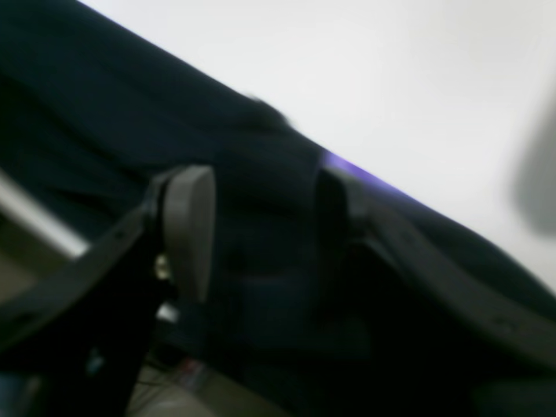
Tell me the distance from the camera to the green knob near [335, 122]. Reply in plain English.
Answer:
I don't see a green knob.
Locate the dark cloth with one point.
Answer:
[121, 116]
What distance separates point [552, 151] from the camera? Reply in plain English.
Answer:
20.4 centimeters.
